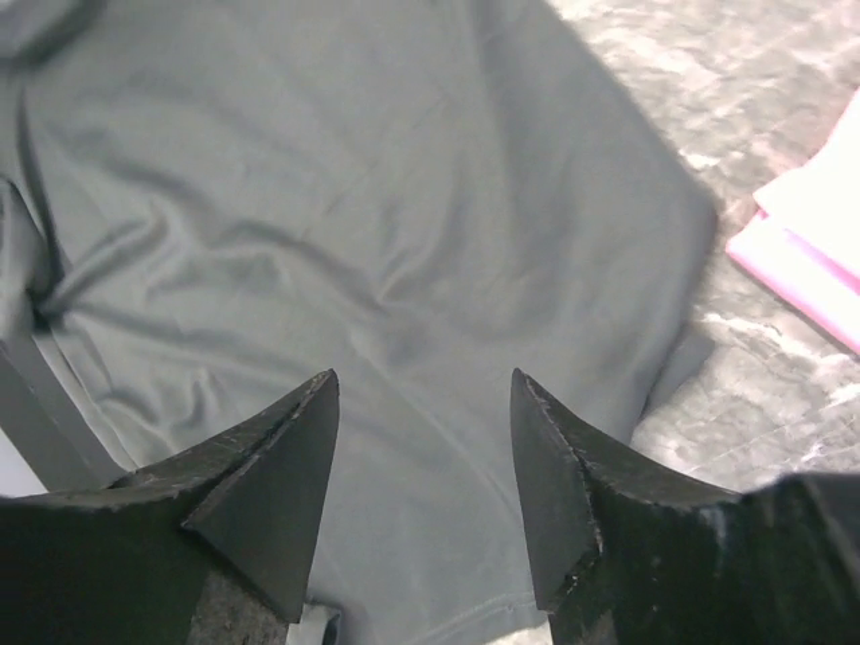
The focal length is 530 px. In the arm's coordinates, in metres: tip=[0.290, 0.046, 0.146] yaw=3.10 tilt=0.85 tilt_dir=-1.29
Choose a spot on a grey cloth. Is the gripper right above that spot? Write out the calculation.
Grey cloth: at (413, 198)
Spot straight below the gripper: (524, 335)
Offset right in the image ≈ -0.062 m
Offset up in the image ≈ 0.073 m
Image right, in the arm's axes = (cos(yaw), sin(yaw)) = (cos(3.10), sin(3.10)) = (-0.999, 0.042)
Image up, in the arm's axes = (-sin(yaw), cos(yaw)) = (-0.042, -0.999)
Move = offset right * image right + offset up * image up = -0.062 * (-0.999, 0.042) + 0.073 * (-0.042, -0.999) = (0.059, -0.076) m
New position = tip + move = (0.290, 0.046) + (0.059, -0.076) = (0.349, -0.030) m
Distance to move = sqrt(0.059^2 + (-0.076)^2) = 0.096 m
Lined up (within 0.02 m)? 0.096 >= 0.02, so no
